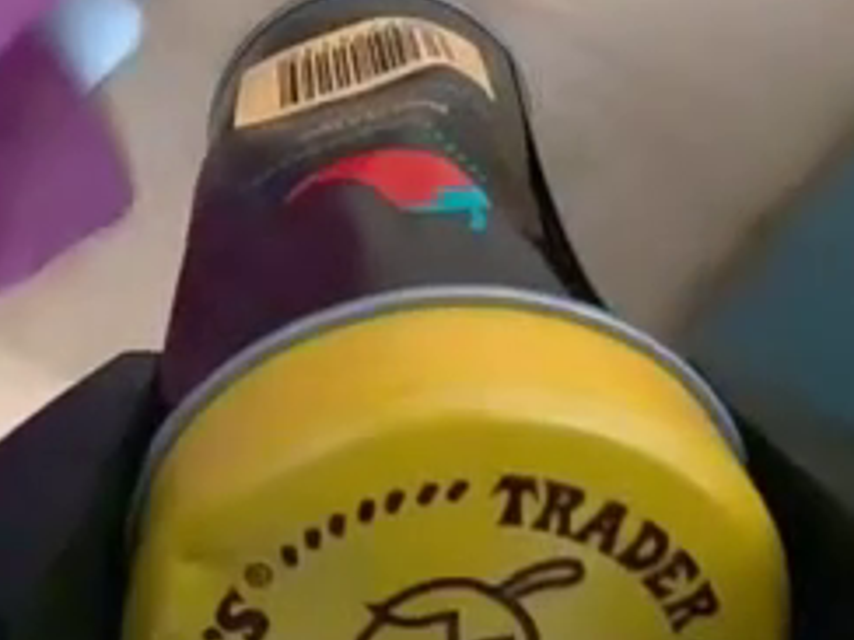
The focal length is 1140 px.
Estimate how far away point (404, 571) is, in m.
0.07
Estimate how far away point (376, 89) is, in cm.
12.9
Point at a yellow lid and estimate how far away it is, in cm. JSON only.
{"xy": [453, 620], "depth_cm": 7.4}
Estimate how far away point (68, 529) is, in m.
0.07
